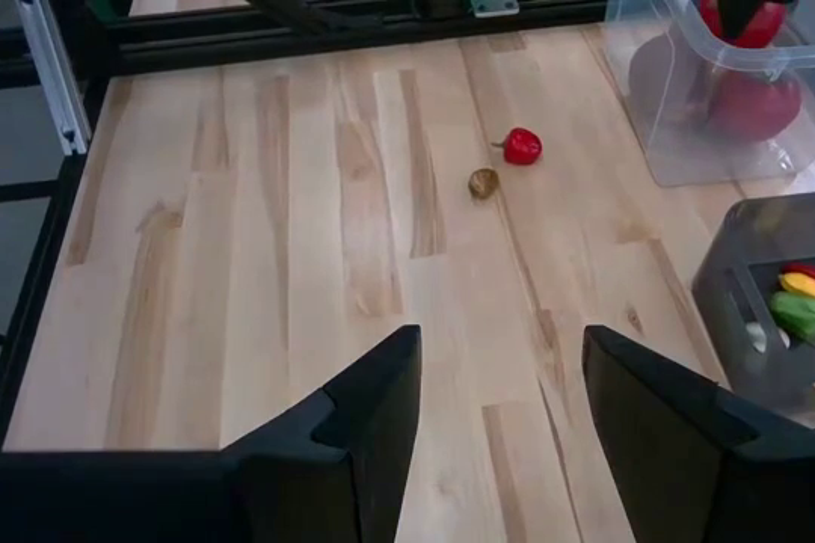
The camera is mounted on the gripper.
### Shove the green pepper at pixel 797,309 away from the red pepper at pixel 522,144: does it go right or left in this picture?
right

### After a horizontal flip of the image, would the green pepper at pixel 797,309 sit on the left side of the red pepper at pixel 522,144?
yes

